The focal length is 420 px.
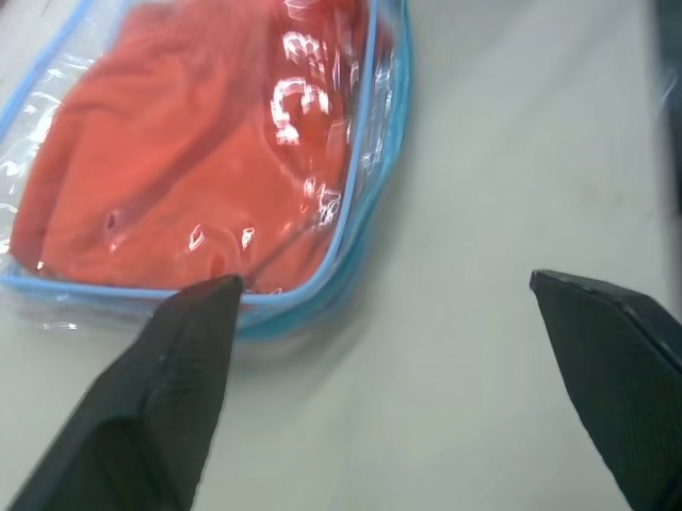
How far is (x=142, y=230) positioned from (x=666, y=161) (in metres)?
0.242

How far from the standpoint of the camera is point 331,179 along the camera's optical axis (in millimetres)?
189

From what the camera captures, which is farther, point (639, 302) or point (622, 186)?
point (622, 186)

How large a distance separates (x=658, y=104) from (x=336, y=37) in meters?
0.163

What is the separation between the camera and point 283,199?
18.6cm

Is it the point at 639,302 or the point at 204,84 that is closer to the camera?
the point at 639,302

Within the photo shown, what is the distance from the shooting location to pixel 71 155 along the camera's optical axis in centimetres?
22.0

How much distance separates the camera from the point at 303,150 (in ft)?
0.644

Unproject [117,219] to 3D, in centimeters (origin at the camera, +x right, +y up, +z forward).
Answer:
(-10.6, 1.8, 19.8)

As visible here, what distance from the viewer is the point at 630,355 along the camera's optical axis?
0.067 metres

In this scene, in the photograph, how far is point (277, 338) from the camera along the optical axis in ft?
0.604

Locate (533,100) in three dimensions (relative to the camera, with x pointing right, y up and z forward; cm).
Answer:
(9.9, 8.0, 21.4)

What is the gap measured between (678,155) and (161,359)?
228 millimetres

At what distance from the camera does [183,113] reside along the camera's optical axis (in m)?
0.216

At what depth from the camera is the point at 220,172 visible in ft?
0.652

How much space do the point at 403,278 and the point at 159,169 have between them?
129 mm

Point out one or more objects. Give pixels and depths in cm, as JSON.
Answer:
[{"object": "cloth", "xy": [201, 160], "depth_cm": 20.4}]
